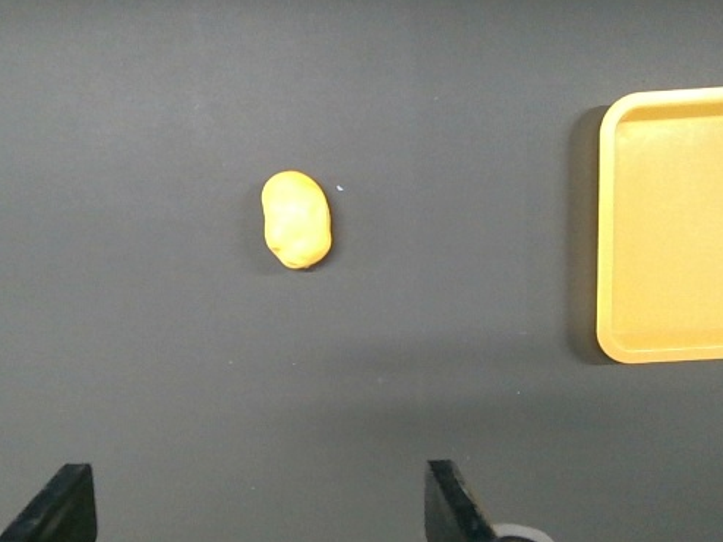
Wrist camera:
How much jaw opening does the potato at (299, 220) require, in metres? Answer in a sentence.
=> The estimated width of the potato at (299, 220) is 0.064 m.
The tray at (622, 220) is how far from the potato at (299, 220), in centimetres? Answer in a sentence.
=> The 3D distance between the potato at (299, 220) and the tray at (622, 220) comes to 33.1 cm.
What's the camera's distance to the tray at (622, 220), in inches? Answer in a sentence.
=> The z-distance from the camera to the tray at (622, 220) is 22.5 in.
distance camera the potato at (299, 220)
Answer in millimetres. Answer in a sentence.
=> The potato at (299, 220) has a depth from the camera of 532 mm.
